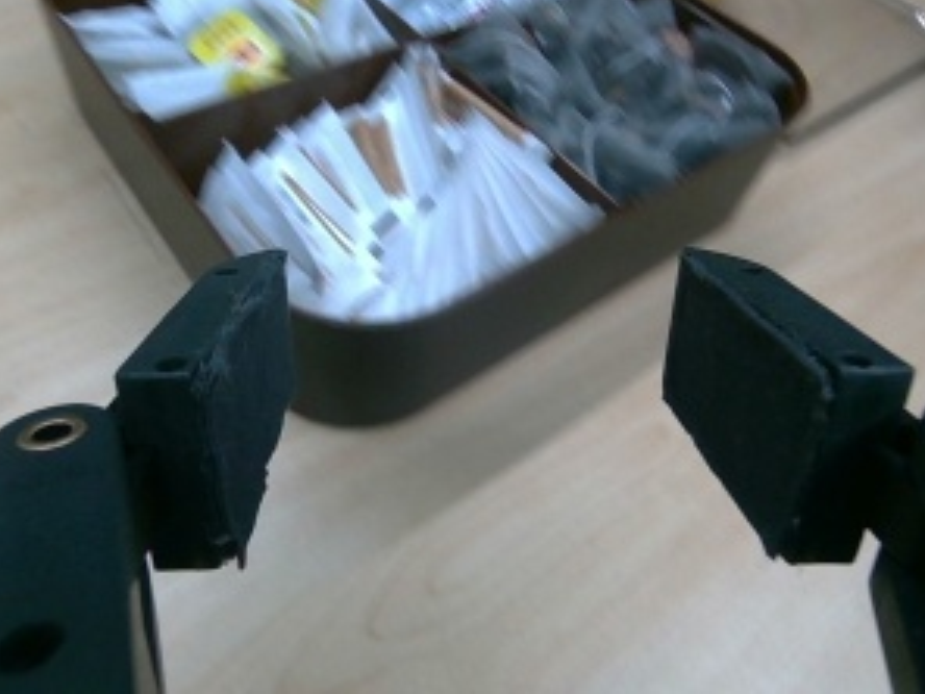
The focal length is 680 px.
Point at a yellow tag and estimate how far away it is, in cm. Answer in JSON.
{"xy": [232, 42], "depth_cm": 28.2}
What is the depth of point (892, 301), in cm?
29.9
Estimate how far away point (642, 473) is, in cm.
23.5
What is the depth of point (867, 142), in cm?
37.1
